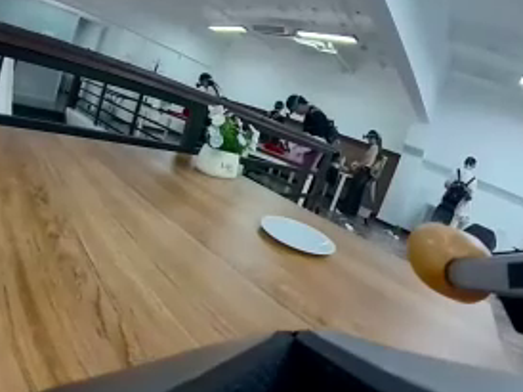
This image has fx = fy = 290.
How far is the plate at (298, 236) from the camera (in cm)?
55.4
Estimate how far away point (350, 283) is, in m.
0.44
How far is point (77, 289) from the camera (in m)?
0.21
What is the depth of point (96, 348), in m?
0.17
